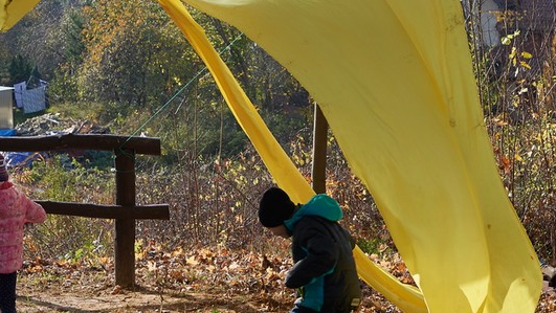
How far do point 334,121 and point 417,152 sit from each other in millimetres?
479

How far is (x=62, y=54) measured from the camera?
1746 inches

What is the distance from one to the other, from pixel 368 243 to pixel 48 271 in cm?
323

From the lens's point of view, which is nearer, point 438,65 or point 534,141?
point 438,65

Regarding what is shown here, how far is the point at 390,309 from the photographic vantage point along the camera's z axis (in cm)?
857

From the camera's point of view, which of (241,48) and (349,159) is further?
(241,48)

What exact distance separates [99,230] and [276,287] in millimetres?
6192

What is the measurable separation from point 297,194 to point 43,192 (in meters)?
12.5

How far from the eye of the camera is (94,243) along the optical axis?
12763 mm

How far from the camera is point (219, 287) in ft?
30.1

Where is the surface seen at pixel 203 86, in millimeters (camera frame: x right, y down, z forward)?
(-2196, -2071, 31895)

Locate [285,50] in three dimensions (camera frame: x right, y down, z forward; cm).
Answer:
(4, -55, 567)

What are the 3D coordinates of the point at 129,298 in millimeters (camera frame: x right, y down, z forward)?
(-1217, 1164, 8872)

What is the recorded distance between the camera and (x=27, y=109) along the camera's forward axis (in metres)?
42.5

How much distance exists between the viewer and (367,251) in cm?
1095

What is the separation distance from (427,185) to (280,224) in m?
0.89

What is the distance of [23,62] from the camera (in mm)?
44053

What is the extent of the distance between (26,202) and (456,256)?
2728 millimetres

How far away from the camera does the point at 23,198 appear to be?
6814 millimetres

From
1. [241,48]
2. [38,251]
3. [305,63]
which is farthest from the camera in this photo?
[241,48]

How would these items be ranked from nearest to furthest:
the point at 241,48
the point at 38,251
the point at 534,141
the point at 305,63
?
the point at 305,63 < the point at 534,141 < the point at 38,251 < the point at 241,48

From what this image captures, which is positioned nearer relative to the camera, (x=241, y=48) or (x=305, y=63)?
(x=305, y=63)

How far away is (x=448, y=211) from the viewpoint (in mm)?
5807
